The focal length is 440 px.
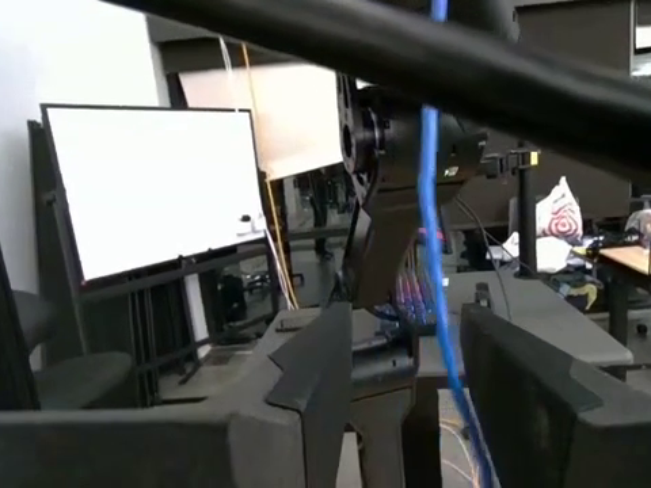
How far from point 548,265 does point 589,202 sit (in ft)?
2.272

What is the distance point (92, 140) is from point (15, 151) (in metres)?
0.504

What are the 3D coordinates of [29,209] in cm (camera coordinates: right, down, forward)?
(-163.2, -19.1, 258.1)

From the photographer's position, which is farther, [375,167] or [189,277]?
[189,277]

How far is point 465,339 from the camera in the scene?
95mm

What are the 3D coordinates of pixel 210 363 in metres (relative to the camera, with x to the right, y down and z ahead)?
(-0.823, 0.873, 3.270)

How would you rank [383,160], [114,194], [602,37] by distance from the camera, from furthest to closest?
1. [602,37]
2. [114,194]
3. [383,160]

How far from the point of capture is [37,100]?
264.0cm

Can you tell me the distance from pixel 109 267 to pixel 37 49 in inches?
52.72

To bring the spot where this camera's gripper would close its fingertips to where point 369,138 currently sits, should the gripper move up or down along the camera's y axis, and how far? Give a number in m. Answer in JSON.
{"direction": "up", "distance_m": 0.076}

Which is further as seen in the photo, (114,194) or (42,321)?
(114,194)

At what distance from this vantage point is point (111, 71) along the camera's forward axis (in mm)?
2961

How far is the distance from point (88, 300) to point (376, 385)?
92.92 inches

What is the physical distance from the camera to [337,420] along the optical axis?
0.083 metres

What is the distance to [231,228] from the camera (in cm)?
298.8

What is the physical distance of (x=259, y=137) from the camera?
3.186 metres

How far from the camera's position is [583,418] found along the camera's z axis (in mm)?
53

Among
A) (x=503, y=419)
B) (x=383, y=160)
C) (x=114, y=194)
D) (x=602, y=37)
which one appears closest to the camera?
(x=503, y=419)

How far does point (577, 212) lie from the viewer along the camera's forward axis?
263.2 cm

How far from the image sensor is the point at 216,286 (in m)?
3.321

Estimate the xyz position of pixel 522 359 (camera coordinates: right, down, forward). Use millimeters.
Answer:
(33, 19, 70)

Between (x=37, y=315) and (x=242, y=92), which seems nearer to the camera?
(x=37, y=315)

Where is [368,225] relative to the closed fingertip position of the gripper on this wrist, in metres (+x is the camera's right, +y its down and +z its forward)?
(0.007, -0.031, 0.181)

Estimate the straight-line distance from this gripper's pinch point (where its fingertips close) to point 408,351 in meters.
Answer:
0.321

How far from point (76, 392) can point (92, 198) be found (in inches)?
42.40

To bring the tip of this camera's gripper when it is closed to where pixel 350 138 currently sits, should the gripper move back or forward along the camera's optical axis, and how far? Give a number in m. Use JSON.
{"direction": "forward", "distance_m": 0.141}

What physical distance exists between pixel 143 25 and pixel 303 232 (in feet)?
5.879
